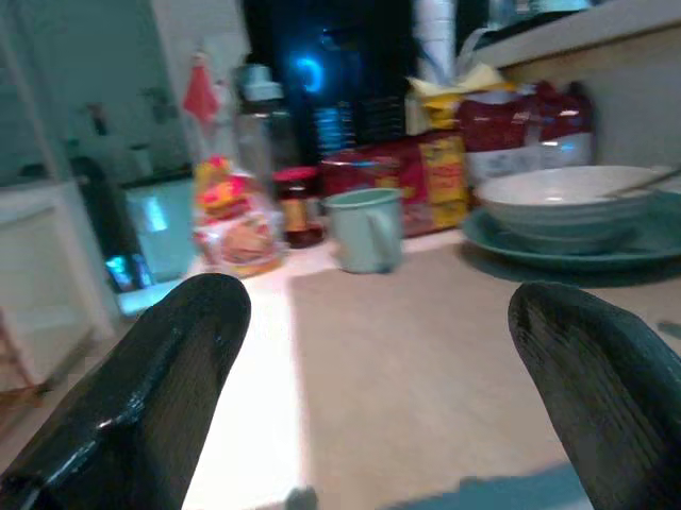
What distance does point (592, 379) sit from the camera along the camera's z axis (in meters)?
0.072

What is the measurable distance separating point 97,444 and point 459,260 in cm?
43.9

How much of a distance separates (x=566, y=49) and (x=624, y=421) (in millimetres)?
604

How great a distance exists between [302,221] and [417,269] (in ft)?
0.641

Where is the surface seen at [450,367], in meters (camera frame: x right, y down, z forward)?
(0.071, 0.074, 0.287)

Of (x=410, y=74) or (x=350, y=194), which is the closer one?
(x=350, y=194)

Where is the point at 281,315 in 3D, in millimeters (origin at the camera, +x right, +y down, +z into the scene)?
(-58, 56, 410)

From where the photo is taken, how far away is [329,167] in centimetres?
54.0

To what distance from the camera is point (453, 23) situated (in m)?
0.789

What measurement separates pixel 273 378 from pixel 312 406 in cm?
4.8

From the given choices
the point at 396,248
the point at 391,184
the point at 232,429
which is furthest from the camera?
the point at 391,184

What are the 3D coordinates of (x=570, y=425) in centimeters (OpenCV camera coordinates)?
(4.3, 3.2, 8.1)

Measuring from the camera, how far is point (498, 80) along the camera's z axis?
2.251 ft

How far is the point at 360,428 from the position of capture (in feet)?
0.803

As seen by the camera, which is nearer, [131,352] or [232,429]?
[131,352]

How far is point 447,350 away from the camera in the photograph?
12.08 inches

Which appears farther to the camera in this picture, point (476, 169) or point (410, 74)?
point (410, 74)

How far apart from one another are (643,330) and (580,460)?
28 millimetres

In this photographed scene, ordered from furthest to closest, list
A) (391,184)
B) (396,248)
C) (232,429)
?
(391,184), (396,248), (232,429)

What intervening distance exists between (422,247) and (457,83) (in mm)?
361

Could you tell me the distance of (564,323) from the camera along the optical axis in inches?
3.10

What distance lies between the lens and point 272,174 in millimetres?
623

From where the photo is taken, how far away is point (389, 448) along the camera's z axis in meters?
0.227
